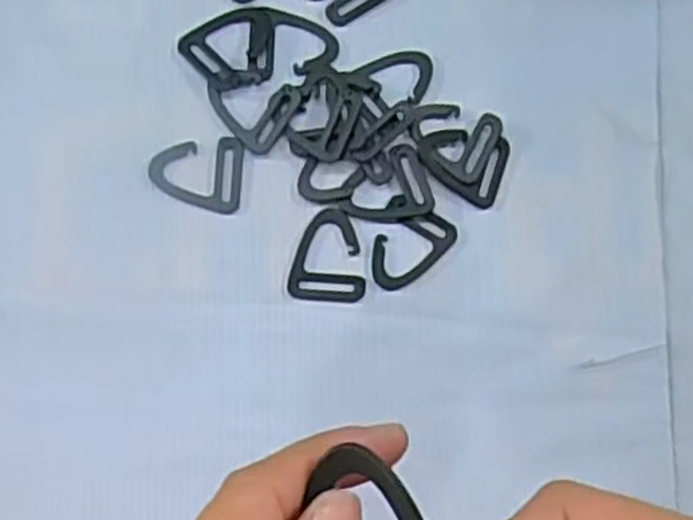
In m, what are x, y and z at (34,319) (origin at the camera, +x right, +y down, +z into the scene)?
(-0.146, 0.028, 0.397)

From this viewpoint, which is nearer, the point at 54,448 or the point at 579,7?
the point at 54,448

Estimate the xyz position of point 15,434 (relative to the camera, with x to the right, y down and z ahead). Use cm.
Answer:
(-15.2, 8.0, 38.8)

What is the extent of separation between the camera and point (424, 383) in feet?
1.311

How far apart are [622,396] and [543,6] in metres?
0.196

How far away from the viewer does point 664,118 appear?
16.79 inches

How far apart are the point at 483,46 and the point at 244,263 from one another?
0.160m

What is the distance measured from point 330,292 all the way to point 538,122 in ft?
0.433

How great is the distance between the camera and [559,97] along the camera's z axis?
423mm

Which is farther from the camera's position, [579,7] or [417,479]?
[579,7]

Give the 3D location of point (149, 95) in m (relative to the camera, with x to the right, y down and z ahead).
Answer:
(-0.095, -0.079, 0.411)

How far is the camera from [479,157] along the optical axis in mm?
417

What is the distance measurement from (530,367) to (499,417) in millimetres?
28

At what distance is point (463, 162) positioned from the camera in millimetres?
416

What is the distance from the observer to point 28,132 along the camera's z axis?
0.407 metres

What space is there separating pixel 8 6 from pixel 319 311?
0.697 feet

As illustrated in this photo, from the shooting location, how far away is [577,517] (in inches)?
7.55

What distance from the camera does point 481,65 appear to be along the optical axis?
424 mm

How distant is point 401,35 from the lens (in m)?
0.424

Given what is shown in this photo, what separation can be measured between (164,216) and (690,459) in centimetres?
27.4
